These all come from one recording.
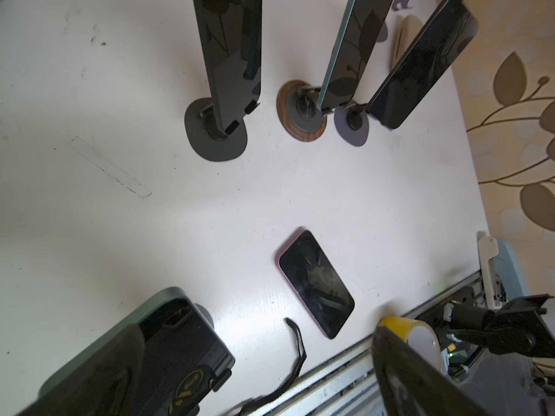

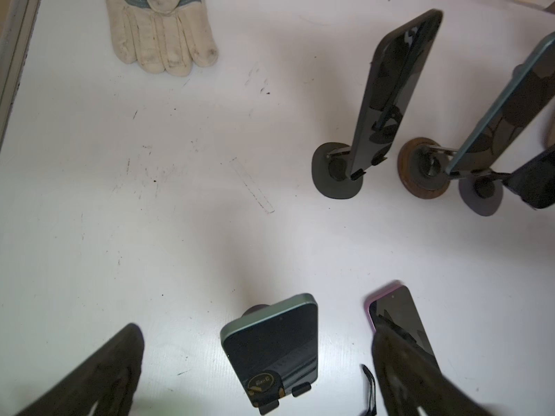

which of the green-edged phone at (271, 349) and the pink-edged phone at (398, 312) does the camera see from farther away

the pink-edged phone

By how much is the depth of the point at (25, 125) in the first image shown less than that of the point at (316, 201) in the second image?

5.5 in

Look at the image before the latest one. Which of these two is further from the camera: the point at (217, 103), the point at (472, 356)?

the point at (472, 356)

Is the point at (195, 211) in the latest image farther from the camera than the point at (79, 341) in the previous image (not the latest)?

yes

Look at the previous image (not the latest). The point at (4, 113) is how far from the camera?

around 7.7 in

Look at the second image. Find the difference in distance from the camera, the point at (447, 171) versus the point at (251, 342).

around 6.2 in

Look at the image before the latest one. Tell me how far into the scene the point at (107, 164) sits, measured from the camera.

around 9.1 in

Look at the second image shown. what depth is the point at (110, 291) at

around 10.4 in

